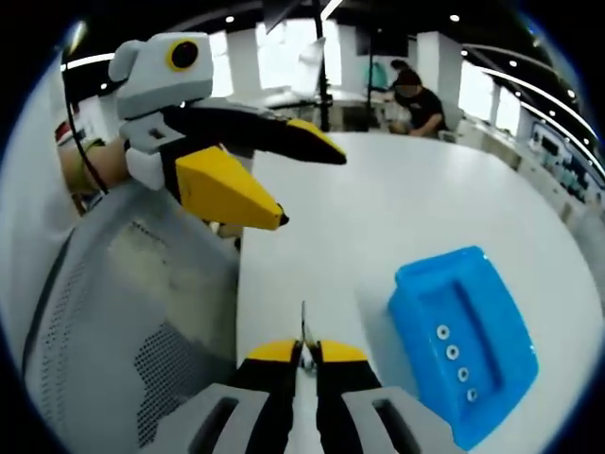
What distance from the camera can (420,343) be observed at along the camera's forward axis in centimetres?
12.2

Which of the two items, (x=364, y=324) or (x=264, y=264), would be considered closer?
(x=364, y=324)

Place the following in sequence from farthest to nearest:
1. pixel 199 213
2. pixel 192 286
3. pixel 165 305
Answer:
pixel 192 286 → pixel 165 305 → pixel 199 213

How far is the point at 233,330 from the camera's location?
0.193 meters

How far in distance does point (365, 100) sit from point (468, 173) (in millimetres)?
1697

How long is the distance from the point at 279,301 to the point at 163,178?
0.157 m

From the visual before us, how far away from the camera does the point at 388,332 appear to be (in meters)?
0.164

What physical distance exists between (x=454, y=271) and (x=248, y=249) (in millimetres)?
247

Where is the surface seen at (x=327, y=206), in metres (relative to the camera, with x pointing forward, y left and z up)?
(0.300, -0.033, 0.052)

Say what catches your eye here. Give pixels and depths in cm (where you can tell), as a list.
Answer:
- container (421, 288): 17.6 cm
- thin tweezers (302, 324)

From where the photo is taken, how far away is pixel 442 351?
138 mm

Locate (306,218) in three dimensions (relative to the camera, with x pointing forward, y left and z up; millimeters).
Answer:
(283, -2, 33)

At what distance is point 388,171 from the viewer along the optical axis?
15.11 inches

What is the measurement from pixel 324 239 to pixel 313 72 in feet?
2.031

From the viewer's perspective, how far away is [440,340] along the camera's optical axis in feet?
0.480

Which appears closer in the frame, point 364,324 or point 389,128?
point 364,324

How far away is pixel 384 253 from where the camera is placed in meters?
0.232

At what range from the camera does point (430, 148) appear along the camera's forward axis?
1.721ft
